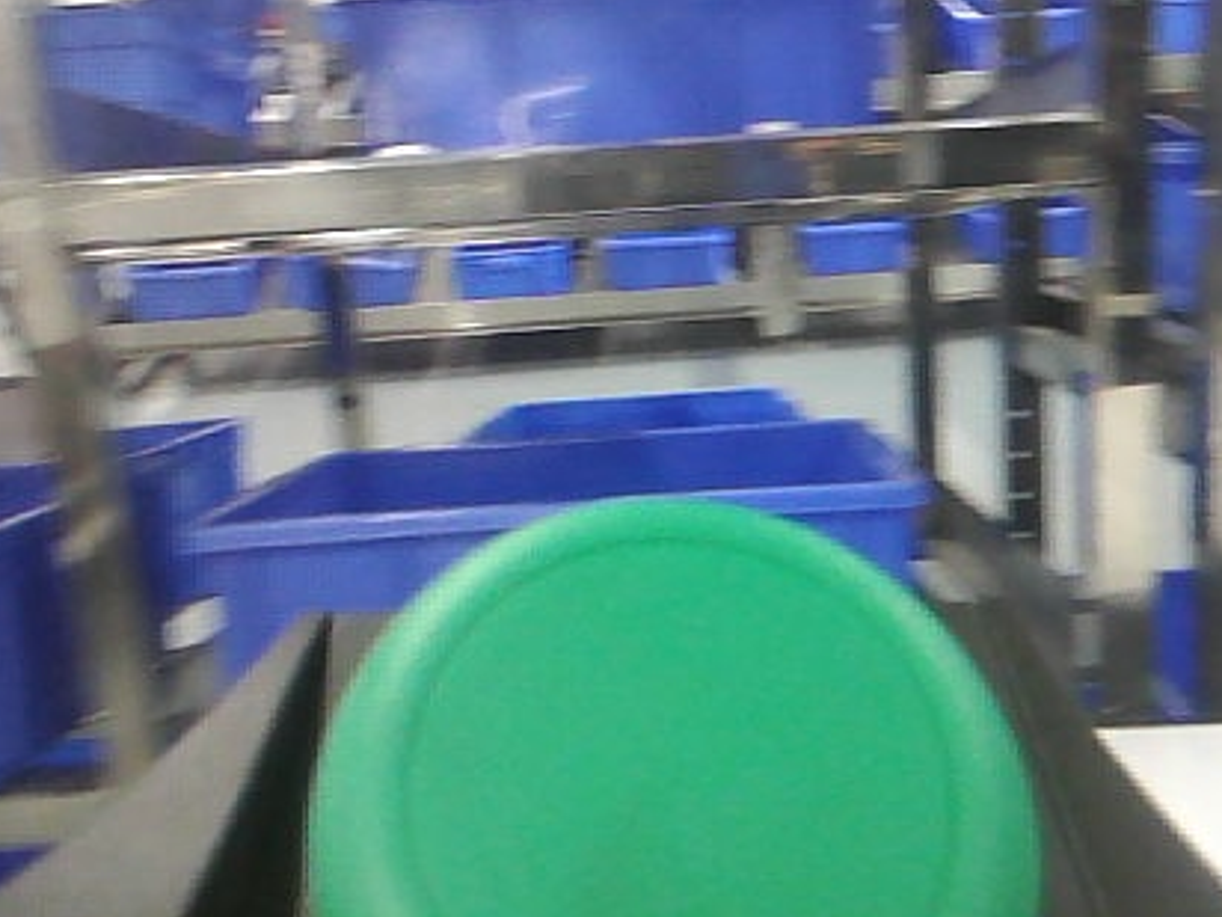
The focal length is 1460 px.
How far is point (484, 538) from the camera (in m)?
0.917
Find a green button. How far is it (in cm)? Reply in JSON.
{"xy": [677, 820], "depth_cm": 7.5}
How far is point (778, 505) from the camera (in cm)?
91.5
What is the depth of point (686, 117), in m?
1.243
